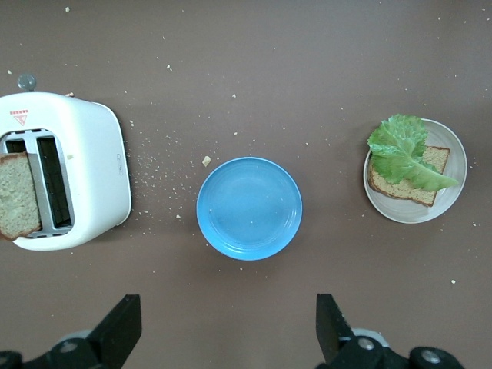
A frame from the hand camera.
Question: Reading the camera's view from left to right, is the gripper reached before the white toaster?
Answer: no

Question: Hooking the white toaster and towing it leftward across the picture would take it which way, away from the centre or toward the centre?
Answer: away from the centre

